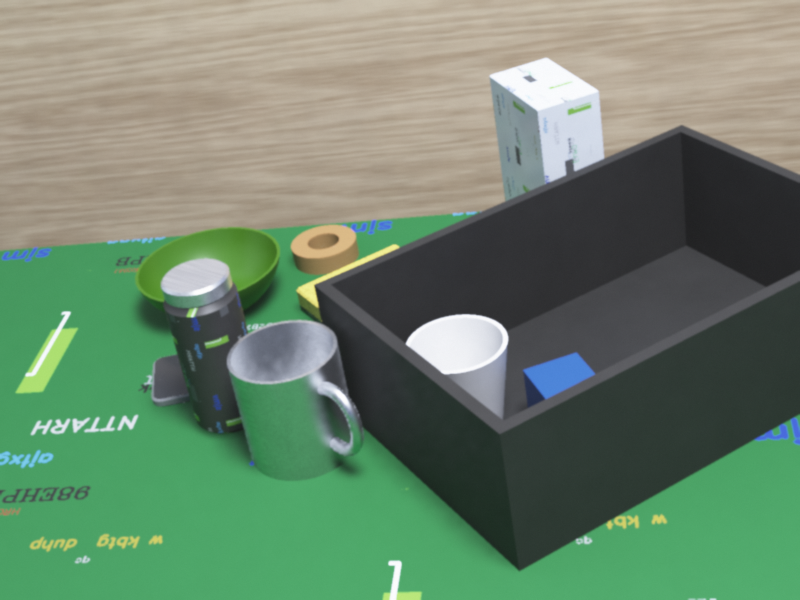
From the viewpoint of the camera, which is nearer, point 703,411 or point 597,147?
point 703,411

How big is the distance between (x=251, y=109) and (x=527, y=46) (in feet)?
1.184

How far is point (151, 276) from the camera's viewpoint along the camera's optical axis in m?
1.324

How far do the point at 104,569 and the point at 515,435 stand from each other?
0.338 metres

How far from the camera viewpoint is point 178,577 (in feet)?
3.270

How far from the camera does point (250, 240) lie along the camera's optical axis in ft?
4.426

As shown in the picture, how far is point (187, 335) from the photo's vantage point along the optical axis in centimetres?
108.4

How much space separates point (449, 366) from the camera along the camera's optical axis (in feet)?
3.626

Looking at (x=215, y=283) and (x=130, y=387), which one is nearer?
(x=215, y=283)

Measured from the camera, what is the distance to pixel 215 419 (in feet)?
3.692

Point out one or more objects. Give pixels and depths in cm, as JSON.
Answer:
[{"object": "mug", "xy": [298, 408], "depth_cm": 103.6}]

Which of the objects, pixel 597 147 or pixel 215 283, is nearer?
pixel 215 283

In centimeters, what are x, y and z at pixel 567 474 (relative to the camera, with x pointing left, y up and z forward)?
(-11.4, -11.9, 93.5)

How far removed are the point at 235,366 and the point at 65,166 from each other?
0.846m

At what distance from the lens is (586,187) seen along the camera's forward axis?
1.184 meters

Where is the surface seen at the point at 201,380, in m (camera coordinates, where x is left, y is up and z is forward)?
(0.160, -0.065, 1.106)

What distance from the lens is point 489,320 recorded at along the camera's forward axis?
108.0 cm

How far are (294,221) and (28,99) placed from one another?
37.8cm
